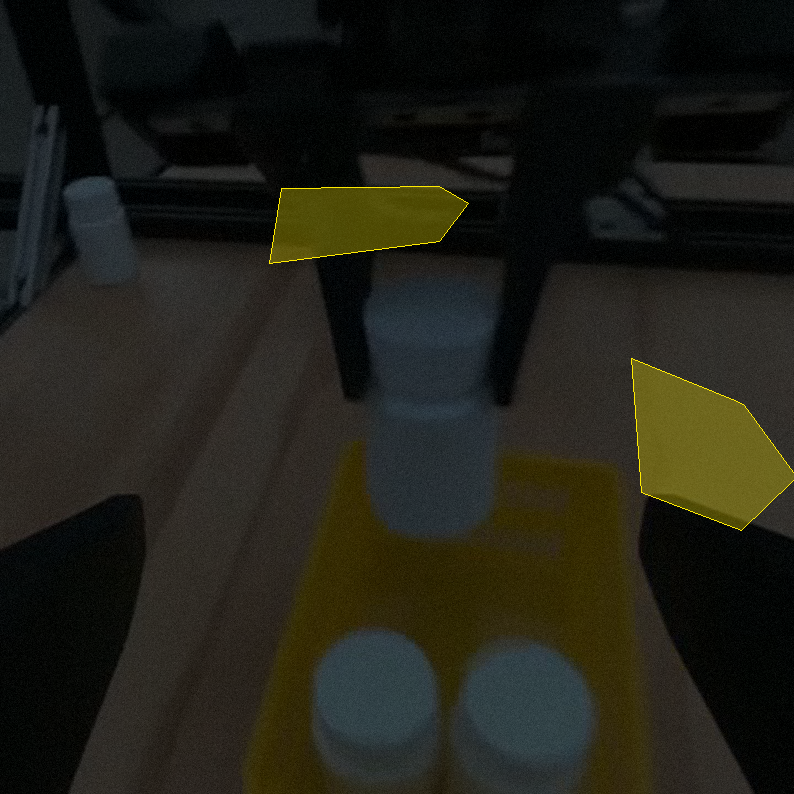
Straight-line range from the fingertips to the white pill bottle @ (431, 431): three inches.
